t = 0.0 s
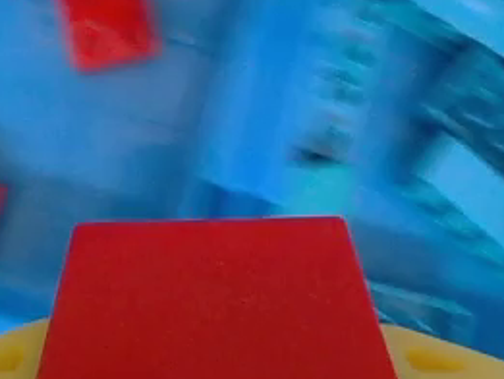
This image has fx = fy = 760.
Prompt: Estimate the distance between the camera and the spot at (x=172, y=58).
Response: ~29.2 cm

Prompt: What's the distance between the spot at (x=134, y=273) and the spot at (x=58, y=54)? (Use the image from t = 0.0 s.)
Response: ~22.7 cm

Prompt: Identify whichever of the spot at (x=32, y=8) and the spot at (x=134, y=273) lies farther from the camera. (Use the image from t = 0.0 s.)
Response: the spot at (x=32, y=8)

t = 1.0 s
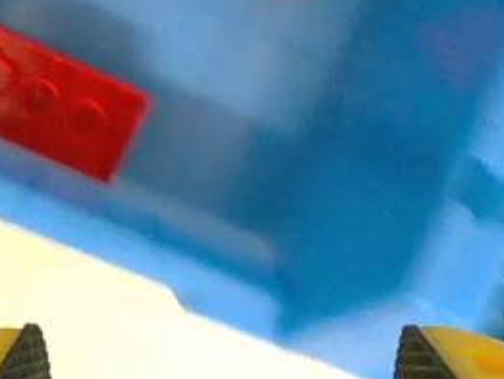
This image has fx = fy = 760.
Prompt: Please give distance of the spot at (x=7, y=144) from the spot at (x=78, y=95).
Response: ~2.7 cm

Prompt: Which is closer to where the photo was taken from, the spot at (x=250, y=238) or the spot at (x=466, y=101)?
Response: the spot at (x=466, y=101)

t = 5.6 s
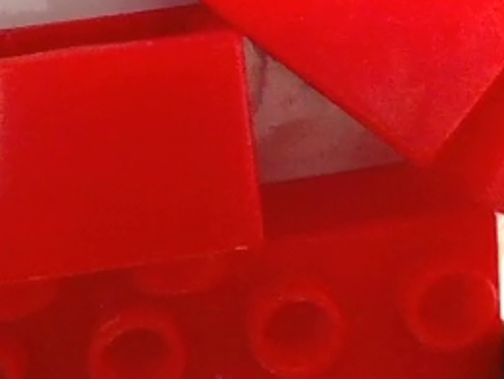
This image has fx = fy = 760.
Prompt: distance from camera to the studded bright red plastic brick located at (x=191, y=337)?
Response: ~7.9 cm

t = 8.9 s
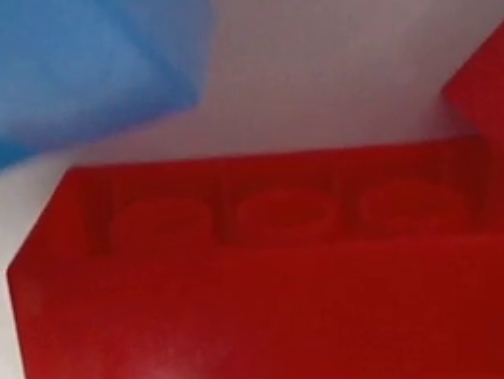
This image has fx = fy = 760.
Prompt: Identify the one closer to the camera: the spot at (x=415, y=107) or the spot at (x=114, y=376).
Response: the spot at (x=114, y=376)

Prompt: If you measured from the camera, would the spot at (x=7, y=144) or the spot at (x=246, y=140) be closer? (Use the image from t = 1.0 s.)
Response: the spot at (x=7, y=144)

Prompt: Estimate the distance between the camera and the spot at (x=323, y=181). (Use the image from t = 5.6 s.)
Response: ~9.0 cm

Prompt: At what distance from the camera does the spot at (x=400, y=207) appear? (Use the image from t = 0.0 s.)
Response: ~30.8 cm

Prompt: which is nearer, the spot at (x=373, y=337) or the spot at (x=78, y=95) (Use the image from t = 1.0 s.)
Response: the spot at (x=373, y=337)

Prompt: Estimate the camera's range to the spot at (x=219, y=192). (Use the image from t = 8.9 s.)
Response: ~10.5 cm

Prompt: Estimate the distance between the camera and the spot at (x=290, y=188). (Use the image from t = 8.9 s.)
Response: ~10.3 cm

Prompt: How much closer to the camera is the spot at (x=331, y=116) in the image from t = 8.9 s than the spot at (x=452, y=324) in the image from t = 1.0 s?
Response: 7.3 cm

